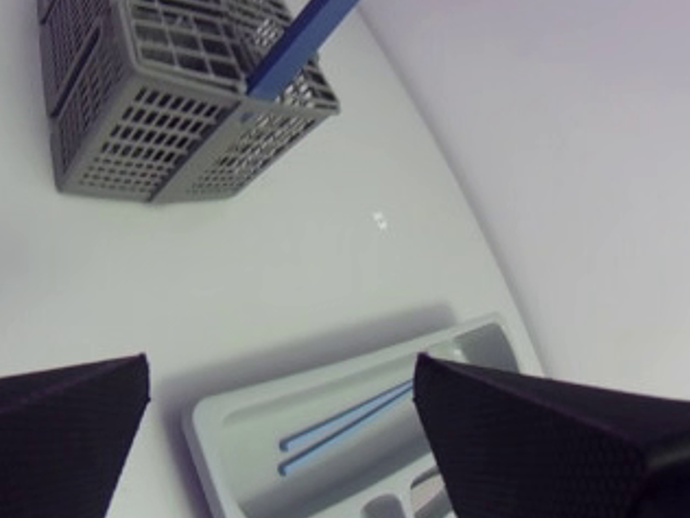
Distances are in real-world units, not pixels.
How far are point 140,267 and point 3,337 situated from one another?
3.98 inches

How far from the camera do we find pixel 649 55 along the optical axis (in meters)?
0.55

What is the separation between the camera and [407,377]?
429mm

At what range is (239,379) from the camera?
0.31 meters

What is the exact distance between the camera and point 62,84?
25.7cm

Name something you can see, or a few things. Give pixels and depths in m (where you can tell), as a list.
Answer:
- basket (164, 57): 0.212 m
- organizer (217, 431)

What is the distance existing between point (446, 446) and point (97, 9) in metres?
0.27

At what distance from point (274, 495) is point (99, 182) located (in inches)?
8.58

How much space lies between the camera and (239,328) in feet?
1.06

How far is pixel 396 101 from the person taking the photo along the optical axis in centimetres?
71.9

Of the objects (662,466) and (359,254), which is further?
(359,254)

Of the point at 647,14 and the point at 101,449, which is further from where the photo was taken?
the point at 647,14

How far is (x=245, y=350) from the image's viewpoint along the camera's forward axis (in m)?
0.32

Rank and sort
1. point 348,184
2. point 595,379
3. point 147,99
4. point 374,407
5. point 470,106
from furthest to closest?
point 470,106
point 595,379
point 348,184
point 374,407
point 147,99

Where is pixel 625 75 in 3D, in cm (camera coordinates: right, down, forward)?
(39.4, -24.4, 57.3)

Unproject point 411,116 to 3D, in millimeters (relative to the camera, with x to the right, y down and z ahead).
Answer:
(105, -215, 734)

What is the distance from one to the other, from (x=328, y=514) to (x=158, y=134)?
232 millimetres

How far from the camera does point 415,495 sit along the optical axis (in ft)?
1.20
